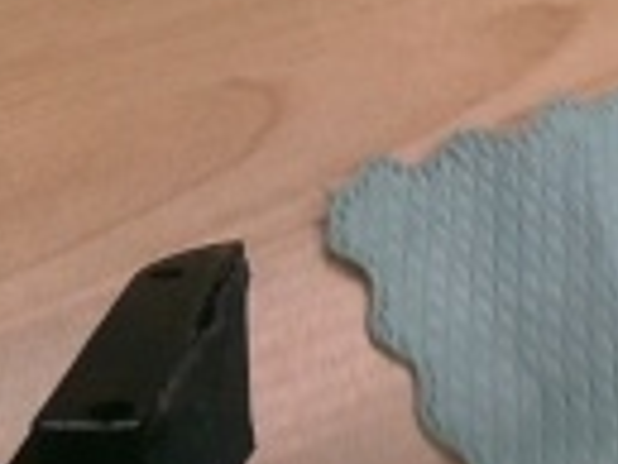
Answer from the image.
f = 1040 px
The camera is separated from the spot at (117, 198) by 142 mm.
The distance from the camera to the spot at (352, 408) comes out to 129 mm.
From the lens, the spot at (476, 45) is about 160 mm away.
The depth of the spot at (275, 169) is 146 mm.
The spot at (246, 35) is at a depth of 158 mm.
